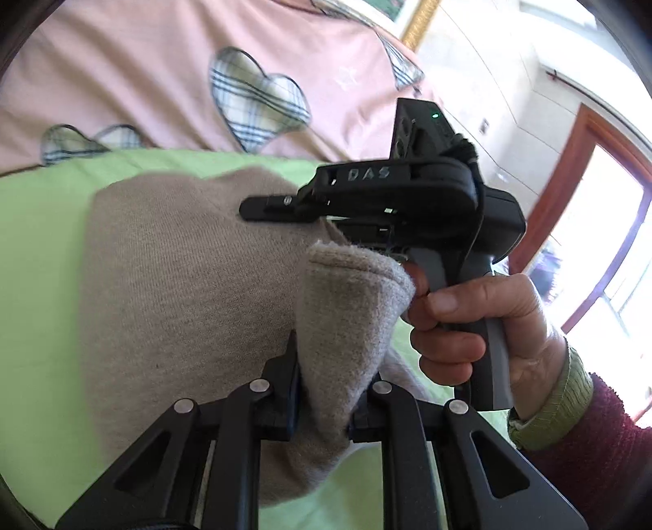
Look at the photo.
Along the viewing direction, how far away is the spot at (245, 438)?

~5.4 centimeters

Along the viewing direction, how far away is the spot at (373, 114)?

~50.7 centimeters

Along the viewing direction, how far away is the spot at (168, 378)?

~11.4 centimeters

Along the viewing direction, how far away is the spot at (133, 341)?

~11.6 centimeters

